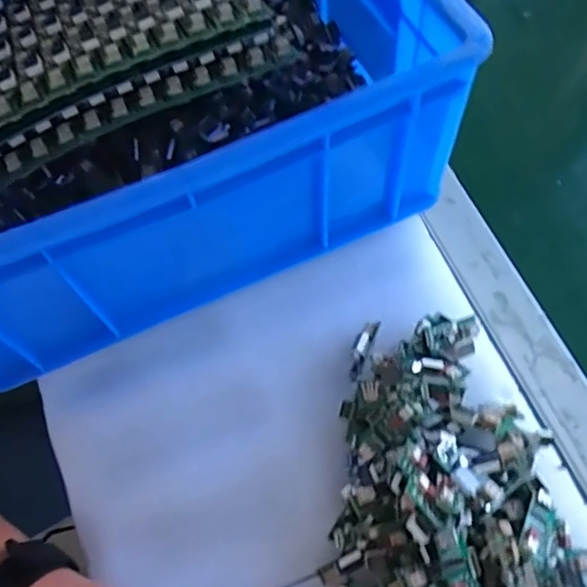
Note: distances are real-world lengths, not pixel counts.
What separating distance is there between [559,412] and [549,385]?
19 mm

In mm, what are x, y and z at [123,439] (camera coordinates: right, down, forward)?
(-107, 92, 346)

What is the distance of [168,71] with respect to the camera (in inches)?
12.33

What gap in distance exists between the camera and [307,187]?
1.029ft

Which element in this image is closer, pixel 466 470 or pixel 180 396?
pixel 466 470

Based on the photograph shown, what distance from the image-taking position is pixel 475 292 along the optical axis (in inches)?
15.87

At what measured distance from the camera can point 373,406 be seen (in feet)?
1.057

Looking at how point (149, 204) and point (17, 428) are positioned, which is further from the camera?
point (17, 428)

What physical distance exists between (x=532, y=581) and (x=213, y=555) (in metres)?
0.168

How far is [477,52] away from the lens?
286 mm

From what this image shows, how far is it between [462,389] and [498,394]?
0.085ft

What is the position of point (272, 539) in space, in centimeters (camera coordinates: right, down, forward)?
(-1.2, 14.1, 31.3)

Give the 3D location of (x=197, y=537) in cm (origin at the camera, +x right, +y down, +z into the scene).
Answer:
(-5.6, 14.3, 31.8)

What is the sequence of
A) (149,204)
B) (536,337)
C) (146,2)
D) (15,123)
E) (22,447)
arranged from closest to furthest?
(149,204) < (15,123) < (146,2) < (536,337) < (22,447)

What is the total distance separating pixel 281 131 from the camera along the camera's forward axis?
269mm

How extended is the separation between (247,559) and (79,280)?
179 millimetres

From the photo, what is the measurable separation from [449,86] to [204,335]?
0.666 feet

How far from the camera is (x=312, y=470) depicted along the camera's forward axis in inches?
13.04

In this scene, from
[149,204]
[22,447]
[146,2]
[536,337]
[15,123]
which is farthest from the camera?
[22,447]

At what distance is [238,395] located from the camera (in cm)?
35.7

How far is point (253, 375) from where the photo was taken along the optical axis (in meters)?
0.360

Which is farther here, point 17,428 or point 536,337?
point 17,428

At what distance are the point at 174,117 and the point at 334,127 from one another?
0.106 metres
